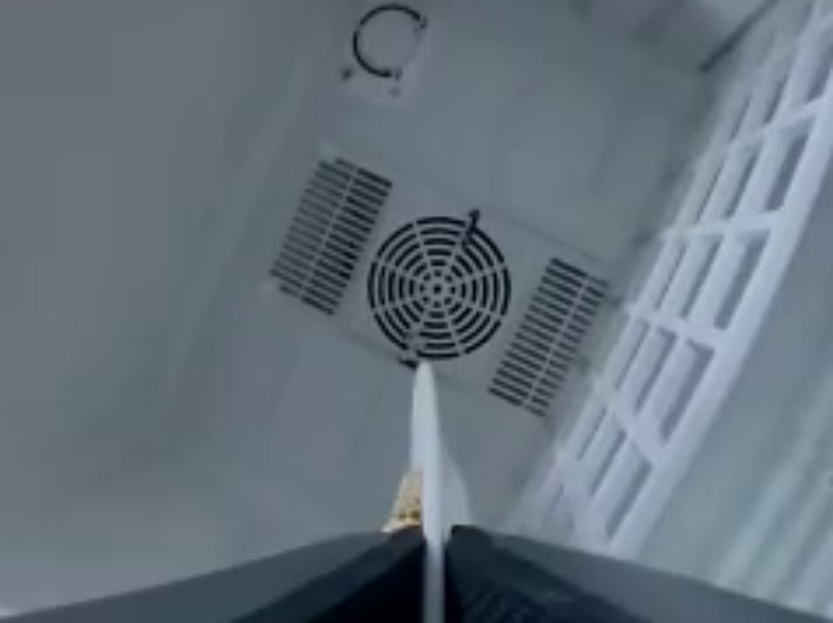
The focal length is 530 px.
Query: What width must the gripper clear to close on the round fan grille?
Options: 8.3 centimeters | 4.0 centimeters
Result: 8.3 centimeters
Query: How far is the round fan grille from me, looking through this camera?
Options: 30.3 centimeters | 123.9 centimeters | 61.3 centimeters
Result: 30.3 centimeters
